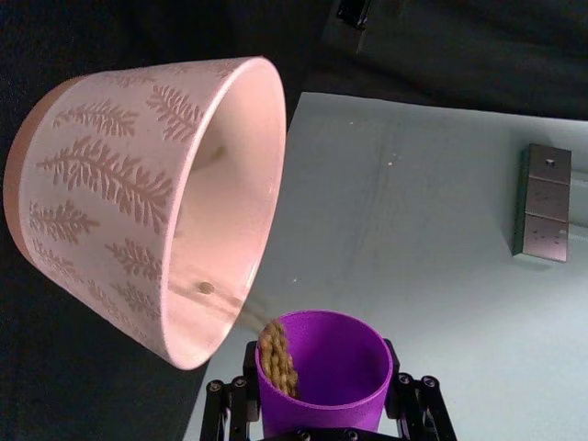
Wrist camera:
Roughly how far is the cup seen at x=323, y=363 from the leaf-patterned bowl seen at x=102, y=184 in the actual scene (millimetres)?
Close to 117 millimetres.

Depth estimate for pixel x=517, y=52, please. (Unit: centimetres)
I'd estimate 76.2 centimetres.

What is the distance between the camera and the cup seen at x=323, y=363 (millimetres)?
It's 163 millimetres away.

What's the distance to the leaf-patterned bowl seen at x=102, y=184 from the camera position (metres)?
Around 0.112 metres.

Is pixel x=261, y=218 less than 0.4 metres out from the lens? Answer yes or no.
Yes.

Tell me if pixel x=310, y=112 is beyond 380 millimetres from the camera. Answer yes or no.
Yes.

